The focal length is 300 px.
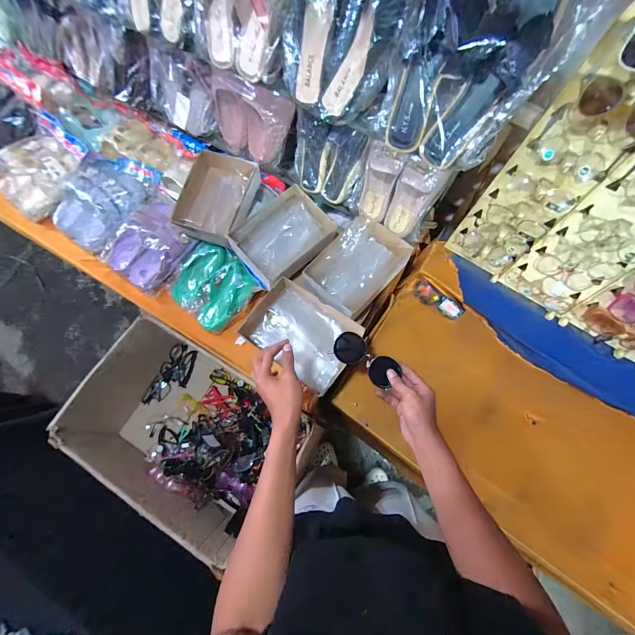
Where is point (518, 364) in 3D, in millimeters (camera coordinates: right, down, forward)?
(511, 119, 758)

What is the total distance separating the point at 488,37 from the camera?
1.315 ft

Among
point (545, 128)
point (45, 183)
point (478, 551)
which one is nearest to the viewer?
point (478, 551)

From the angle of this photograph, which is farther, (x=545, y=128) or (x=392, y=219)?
(x=392, y=219)

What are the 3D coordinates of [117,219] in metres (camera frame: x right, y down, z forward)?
(-0.558, -0.274, 0.834)

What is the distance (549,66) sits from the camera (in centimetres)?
40.4

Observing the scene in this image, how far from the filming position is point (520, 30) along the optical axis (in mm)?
386

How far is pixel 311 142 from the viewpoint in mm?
723

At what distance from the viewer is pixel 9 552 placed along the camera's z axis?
2.129 ft

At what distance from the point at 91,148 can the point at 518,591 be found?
4.337ft

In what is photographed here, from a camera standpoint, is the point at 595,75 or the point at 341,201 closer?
the point at 595,75

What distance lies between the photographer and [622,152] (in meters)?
0.512

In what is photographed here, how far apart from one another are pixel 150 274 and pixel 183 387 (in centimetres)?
36.1

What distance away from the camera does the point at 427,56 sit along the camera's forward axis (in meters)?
0.430

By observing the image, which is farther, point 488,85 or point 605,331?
point 605,331

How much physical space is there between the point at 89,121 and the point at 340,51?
0.858m

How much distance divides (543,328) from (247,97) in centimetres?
91.7

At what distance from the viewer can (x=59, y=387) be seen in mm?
1405

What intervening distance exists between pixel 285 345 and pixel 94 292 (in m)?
1.502

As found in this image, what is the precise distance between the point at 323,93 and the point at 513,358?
74.0cm

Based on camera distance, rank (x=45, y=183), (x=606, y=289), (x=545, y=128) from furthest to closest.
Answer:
(x=45, y=183) > (x=606, y=289) > (x=545, y=128)

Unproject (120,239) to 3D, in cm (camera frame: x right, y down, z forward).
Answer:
(-53.0, -21.1, 80.5)

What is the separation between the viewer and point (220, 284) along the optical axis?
79.0cm
